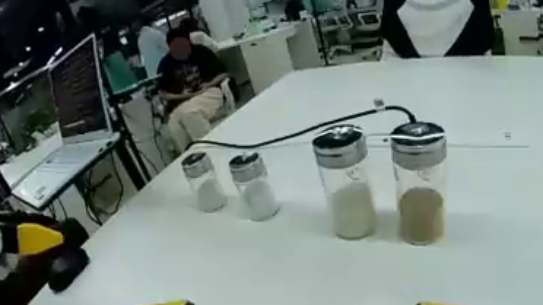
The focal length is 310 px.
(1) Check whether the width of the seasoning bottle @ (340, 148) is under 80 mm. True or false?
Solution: true
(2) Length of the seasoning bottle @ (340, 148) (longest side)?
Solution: It measures roughly 129 mm.
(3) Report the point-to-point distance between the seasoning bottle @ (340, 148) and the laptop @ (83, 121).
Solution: Close to 688 mm.
